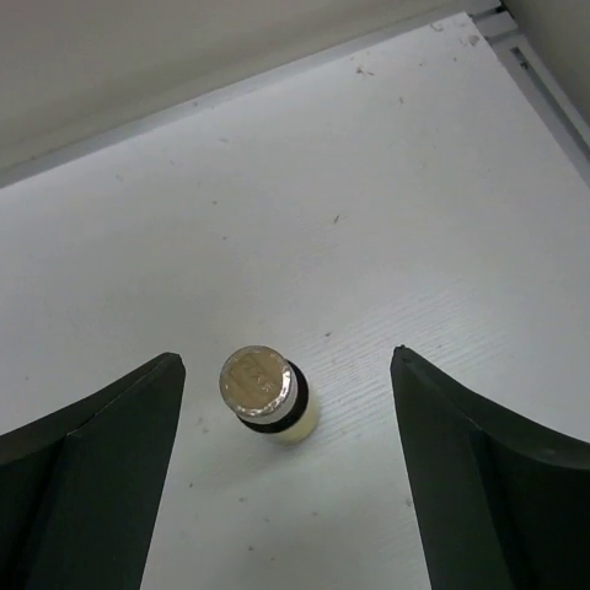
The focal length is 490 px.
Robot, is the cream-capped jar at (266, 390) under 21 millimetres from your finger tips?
No

